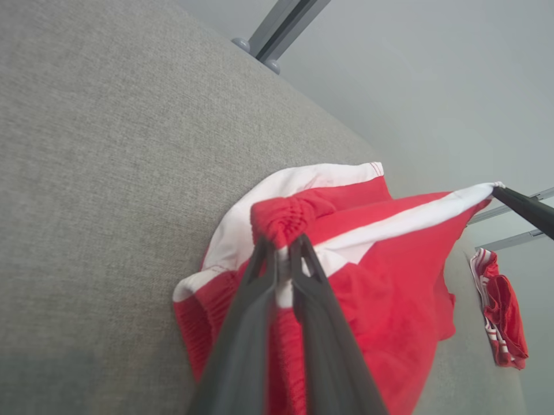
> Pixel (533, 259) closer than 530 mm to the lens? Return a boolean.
false
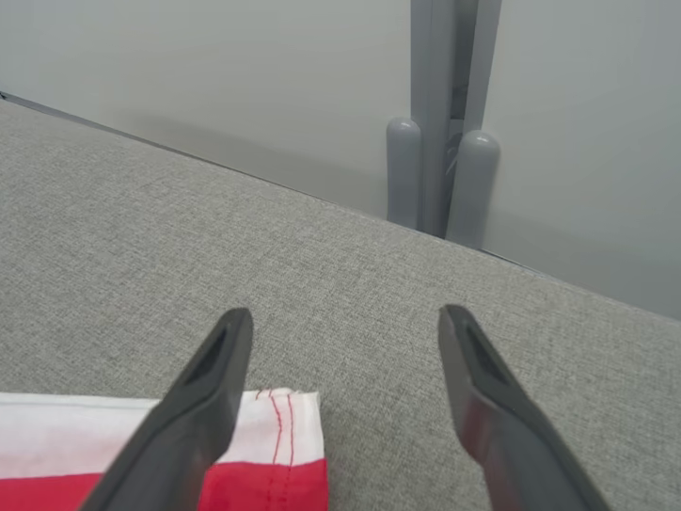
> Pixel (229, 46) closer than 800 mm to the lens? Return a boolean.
true
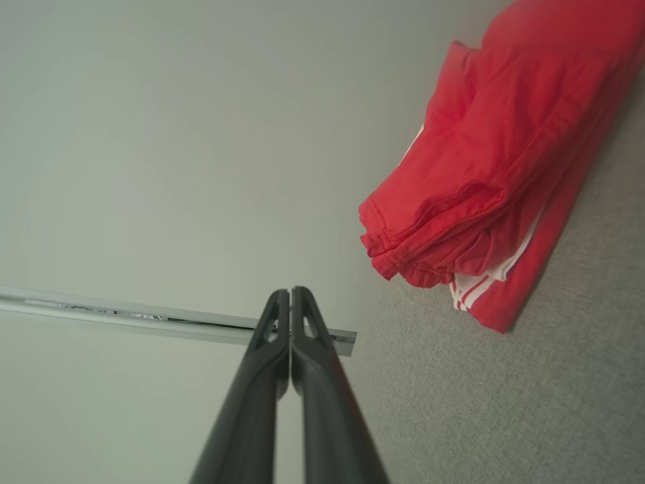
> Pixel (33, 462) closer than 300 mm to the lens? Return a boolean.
false
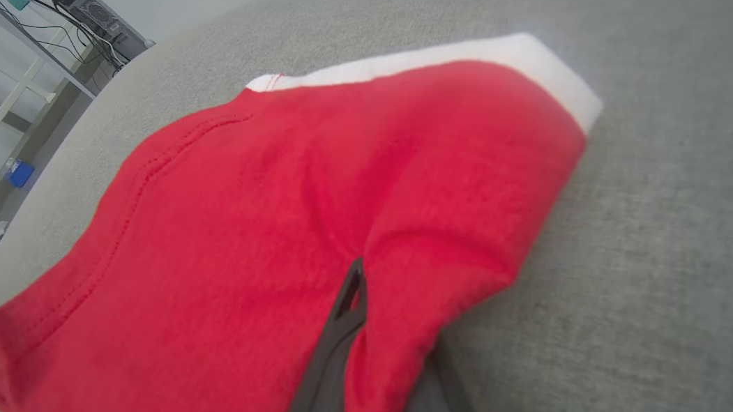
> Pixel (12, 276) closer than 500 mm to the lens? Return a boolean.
true
